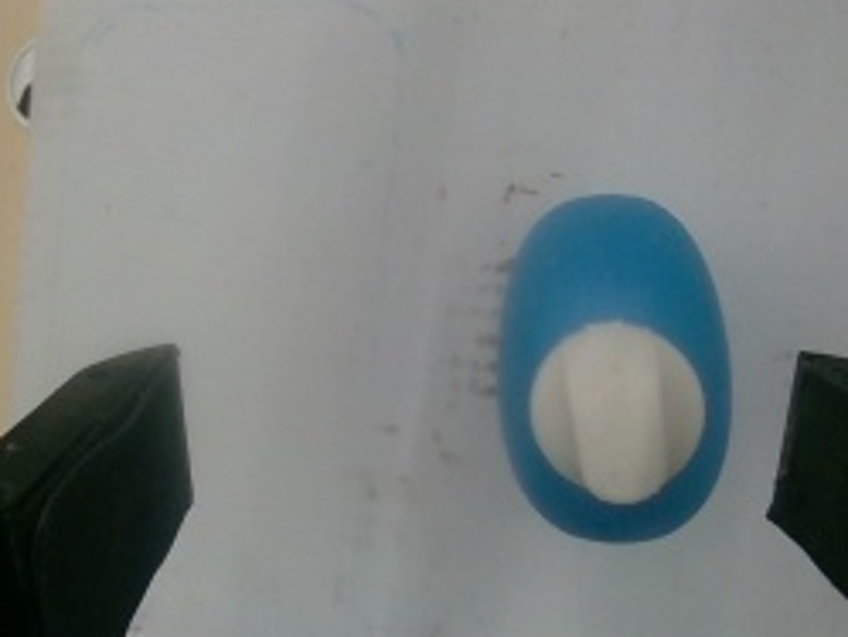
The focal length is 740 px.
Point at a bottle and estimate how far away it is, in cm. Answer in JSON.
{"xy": [611, 277], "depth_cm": 16.1}
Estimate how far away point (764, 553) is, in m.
0.310
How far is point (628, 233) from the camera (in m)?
0.172
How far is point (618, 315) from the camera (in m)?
0.153
